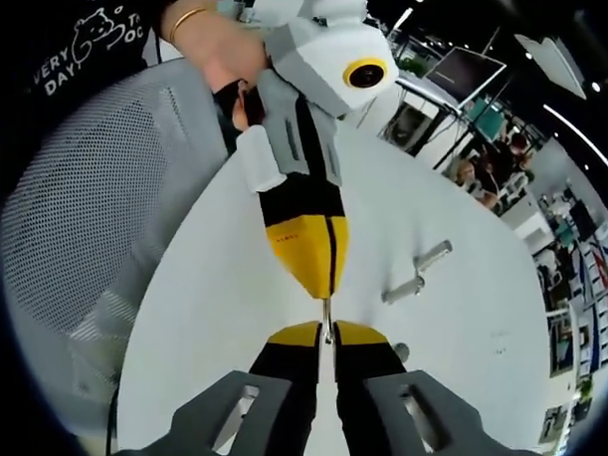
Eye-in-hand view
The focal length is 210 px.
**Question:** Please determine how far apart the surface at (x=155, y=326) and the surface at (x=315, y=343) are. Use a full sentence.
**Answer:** Measured in 3D, the distance from the surface at (x=155, y=326) to the surface at (x=315, y=343) is 173mm.

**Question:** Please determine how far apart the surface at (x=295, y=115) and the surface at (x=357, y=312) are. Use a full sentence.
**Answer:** Measured in 3D, the distance from the surface at (x=295, y=115) to the surface at (x=357, y=312) is 206mm.

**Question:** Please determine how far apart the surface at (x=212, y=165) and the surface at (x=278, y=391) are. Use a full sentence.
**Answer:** Measured in 3D, the distance from the surface at (x=212, y=165) to the surface at (x=278, y=391) is 303mm.

